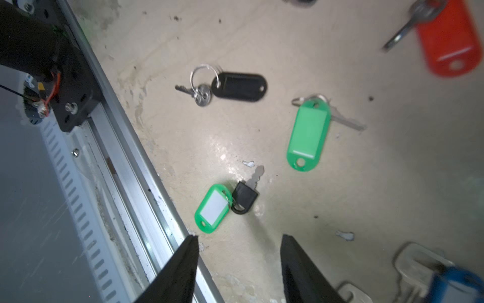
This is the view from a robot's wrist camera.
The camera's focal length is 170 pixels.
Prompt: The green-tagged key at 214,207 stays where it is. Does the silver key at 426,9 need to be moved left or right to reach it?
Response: Left.

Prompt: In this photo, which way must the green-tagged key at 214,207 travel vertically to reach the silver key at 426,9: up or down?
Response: Up.

